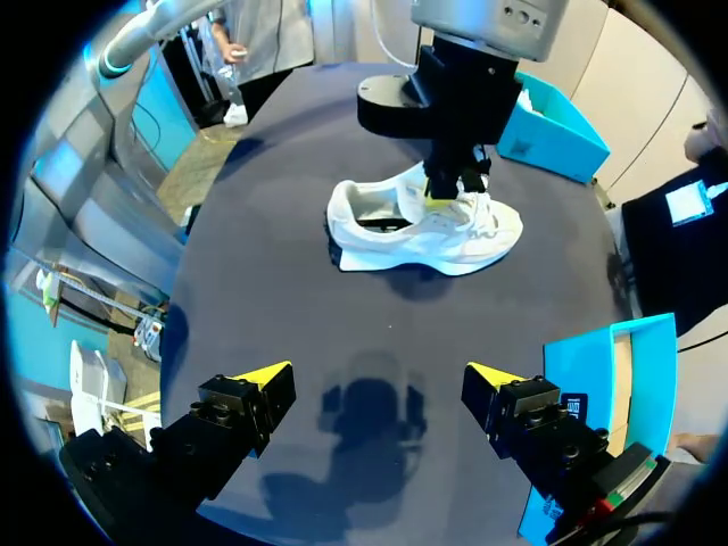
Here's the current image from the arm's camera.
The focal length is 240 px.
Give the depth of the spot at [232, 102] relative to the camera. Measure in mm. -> 1580 mm
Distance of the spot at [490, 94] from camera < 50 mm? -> No
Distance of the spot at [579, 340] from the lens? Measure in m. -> 0.284 m
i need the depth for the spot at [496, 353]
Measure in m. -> 0.300 m
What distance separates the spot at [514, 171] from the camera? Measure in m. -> 0.430 m
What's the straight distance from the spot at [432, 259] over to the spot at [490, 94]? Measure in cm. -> 22.2 cm
